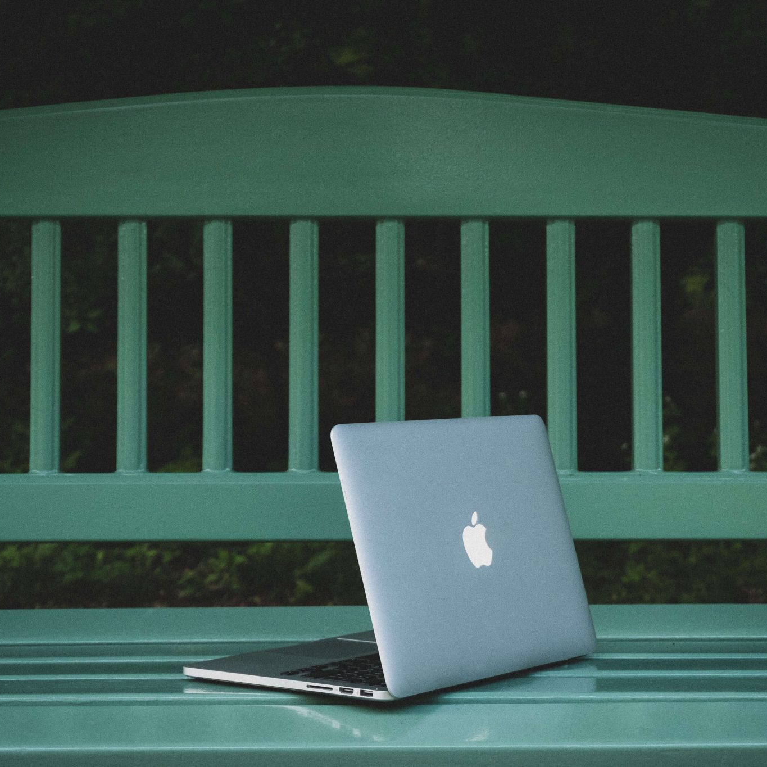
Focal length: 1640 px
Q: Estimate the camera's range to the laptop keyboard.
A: ~133 centimeters
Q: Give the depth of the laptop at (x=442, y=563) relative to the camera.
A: ~136 centimeters
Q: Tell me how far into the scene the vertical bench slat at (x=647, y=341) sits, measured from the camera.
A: ~171 centimeters
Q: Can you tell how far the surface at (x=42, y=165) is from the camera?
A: ~170 centimeters
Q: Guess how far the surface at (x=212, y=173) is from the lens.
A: ~171 centimeters
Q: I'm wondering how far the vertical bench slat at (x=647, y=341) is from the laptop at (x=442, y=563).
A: ~45 centimeters
